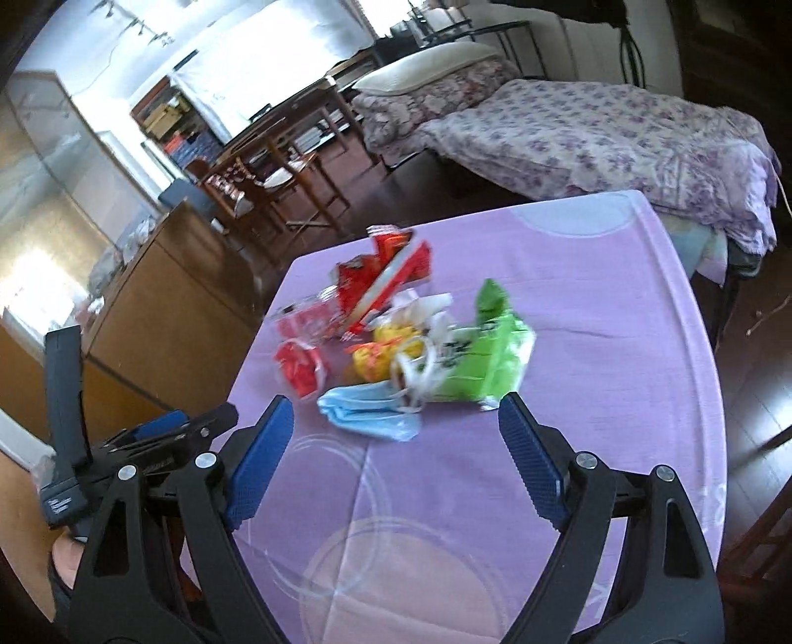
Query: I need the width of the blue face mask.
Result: 36 millimetres.
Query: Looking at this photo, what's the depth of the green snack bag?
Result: 152 millimetres.
